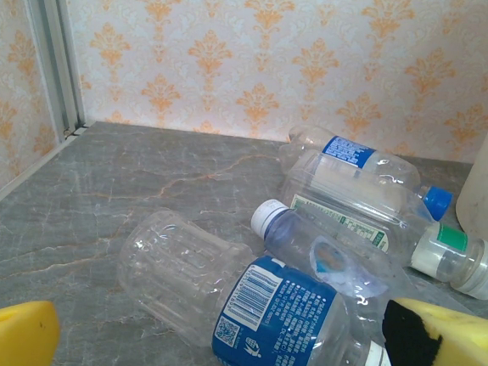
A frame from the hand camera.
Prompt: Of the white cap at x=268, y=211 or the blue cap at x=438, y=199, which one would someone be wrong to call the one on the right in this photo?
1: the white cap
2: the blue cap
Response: 1

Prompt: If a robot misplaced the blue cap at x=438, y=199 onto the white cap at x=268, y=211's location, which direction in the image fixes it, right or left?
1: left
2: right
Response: 2

